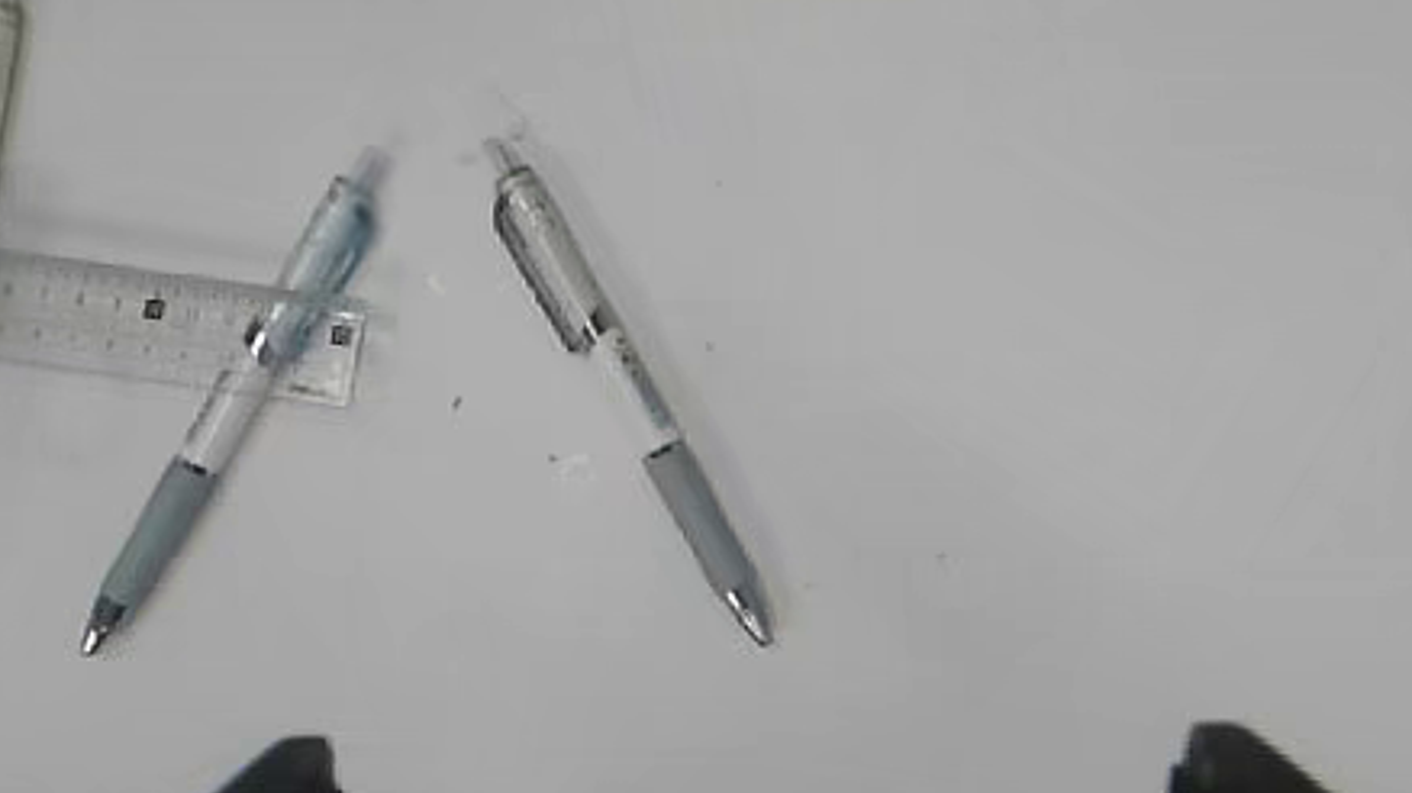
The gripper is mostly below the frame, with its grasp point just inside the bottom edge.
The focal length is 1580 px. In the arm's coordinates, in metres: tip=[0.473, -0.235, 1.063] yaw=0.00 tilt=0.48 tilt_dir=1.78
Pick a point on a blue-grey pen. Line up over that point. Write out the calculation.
Blue-grey pen: at (336, 240)
Where the gripper would land: (844, 587)
Gap right in the picture ≈ -0.132 m
Gap up in the picture ≈ 0.091 m
Picture right, in the arm's axes = (cos(yaw), sin(yaw)) = (cos(0.00), sin(0.00)) = (1.000, 0.000)
Picture up, in the arm's axes = (-sin(yaw), cos(yaw)) = (0.000, 1.000)
Move = gap right * picture right + gap up * picture up = -0.132 * (1.000, 0.000) + 0.091 * (0.000, 1.000) = (-0.132, 0.091) m
Goal = tip + move = (0.473, -0.235) + (-0.132, 0.091) = (0.341, -0.144) m
Length of the move = sqrt((-0.132)^2 + 0.091^2) = 0.160 m
Lined up before moving (within 0.02 m)? 0.160 >= 0.02, so no
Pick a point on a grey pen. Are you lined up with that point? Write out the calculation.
Grey pen: at (536, 233)
Where the gripper would land: (844, 587)
Gap right in the picture ≈ -0.079 m
Gap up in the picture ≈ 0.091 m
Picture right, in the arm's axes = (cos(yaw), sin(yaw)) = (cos(0.00), sin(0.00)) = (1.000, 0.000)
Picture up, in the arm's axes = (-sin(yaw), cos(yaw)) = (0.000, 1.000)
Move = gap right * picture right + gap up * picture up = -0.079 * (1.000, 0.000) + 0.091 * (0.000, 1.000) = (-0.079, 0.091) m
Goal = tip + move = (0.473, -0.235) + (-0.079, 0.091) = (0.394, -0.144) m
Length of the move = sqrt((-0.079)^2 + 0.091^2) = 0.121 m
Lined up (within 0.02 m)? 0.121 >= 0.02, so no
